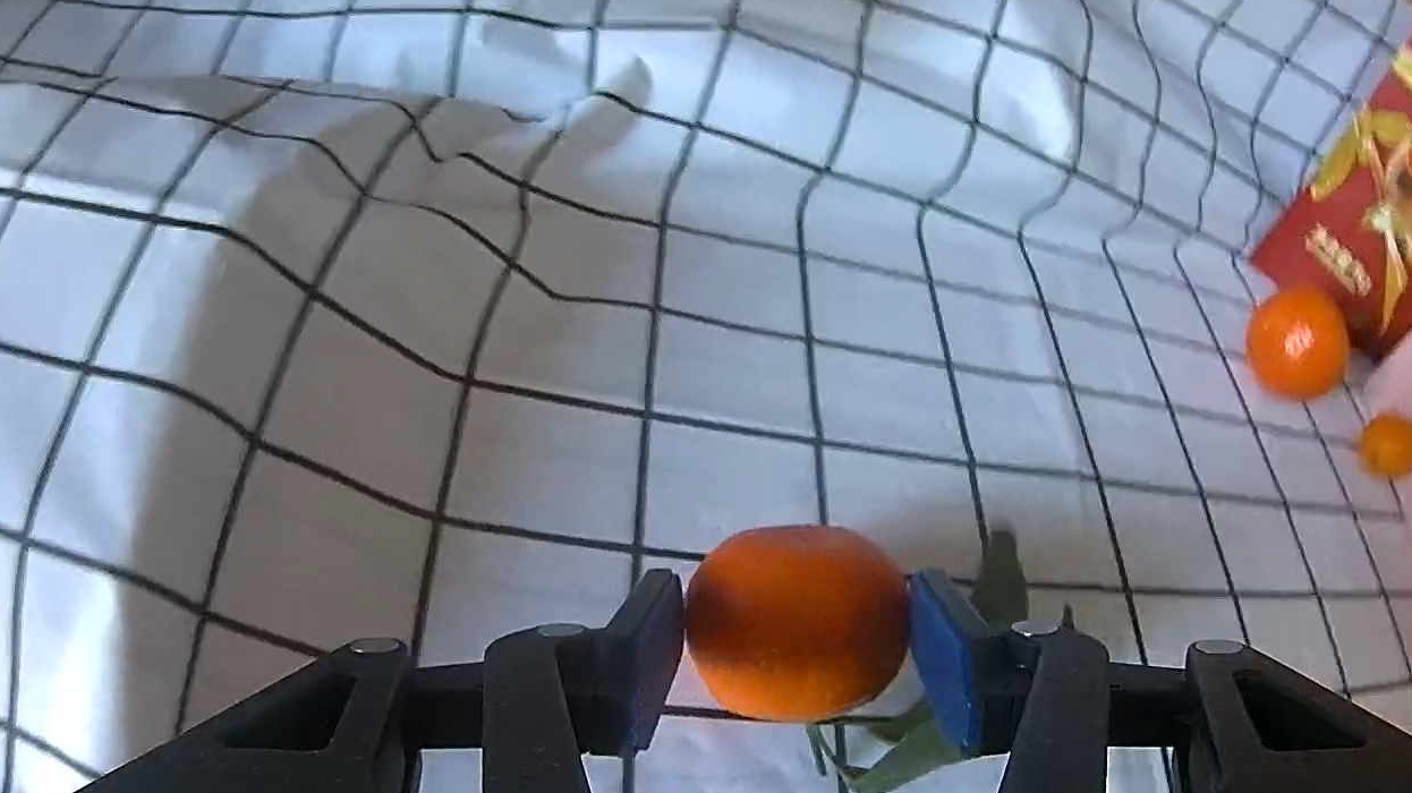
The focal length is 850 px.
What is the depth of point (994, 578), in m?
0.229
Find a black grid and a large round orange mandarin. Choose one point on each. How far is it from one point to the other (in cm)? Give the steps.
Black grid: pixel (1063, 288), depth ≈ 32.6 cm
Large round orange mandarin: pixel (799, 614), depth ≈ 13.3 cm
Gap across the image ≈ 13.2 cm
Depth gap = 32.6 - 13.3 = 19.3 cm
Straight-line distance = √(gap across the image² + depth gap²) = √(13.2² + 19.3²) = 23.4 cm
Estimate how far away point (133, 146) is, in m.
0.170
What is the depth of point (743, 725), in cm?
18.4
